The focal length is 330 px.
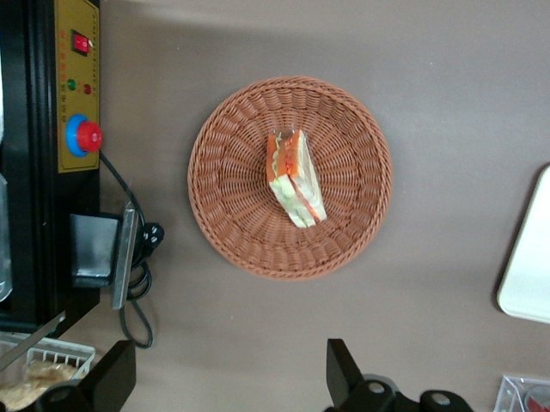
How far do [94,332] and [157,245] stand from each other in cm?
21.0

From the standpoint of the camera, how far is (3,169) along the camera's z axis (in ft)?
1.303

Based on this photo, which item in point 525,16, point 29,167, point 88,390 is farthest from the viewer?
point 525,16

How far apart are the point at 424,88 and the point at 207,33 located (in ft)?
1.108

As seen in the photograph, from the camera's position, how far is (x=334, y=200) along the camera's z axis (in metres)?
0.523

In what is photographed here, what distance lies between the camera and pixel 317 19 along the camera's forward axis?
1.602ft

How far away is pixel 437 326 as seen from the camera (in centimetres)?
57.5

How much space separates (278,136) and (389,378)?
468 mm

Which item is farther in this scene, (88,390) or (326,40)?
(326,40)

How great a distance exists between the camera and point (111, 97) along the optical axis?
509 mm

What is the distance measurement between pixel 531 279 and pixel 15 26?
0.800 m

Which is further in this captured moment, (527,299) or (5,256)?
(527,299)

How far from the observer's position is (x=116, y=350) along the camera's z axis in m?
0.128

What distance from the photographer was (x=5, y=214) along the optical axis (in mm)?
410

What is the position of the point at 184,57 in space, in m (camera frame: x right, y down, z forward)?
(-0.140, -0.231, 0.499)

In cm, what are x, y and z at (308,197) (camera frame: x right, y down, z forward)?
(4.2, -1.6, 43.9)

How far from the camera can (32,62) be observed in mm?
378

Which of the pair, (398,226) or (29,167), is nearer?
(29,167)

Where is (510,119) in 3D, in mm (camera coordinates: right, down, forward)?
(361, -140, 512)

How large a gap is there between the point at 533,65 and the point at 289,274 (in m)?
0.482

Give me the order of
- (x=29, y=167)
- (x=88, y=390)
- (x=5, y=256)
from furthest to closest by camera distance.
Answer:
1. (x=5, y=256)
2. (x=29, y=167)
3. (x=88, y=390)

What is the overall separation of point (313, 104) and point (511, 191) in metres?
0.351

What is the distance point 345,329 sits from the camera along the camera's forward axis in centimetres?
57.7
